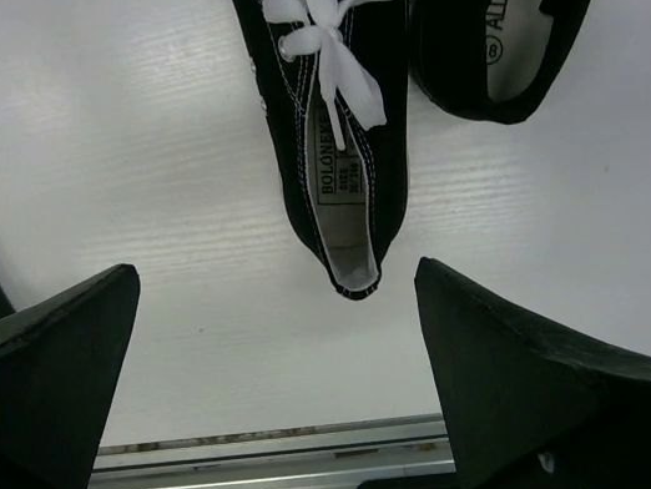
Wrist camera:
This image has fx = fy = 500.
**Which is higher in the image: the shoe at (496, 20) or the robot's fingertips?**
the shoe at (496, 20)

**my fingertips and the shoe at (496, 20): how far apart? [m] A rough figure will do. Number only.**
0.16

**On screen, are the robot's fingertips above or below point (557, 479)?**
above

